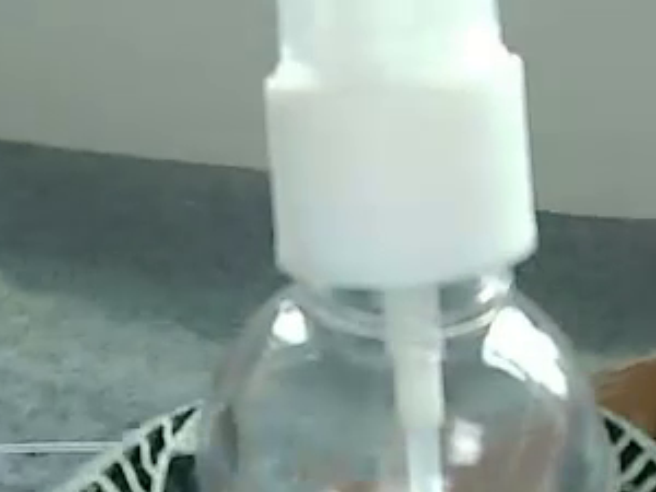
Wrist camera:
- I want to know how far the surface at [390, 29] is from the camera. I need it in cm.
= 9
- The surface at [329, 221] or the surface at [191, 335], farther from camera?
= surface at [191, 335]
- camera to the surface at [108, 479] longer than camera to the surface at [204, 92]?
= No
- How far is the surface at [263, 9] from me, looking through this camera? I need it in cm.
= 47
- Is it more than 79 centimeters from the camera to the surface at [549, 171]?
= No
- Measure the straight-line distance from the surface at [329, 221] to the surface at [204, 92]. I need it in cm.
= 42
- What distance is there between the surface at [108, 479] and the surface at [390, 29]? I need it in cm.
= 6
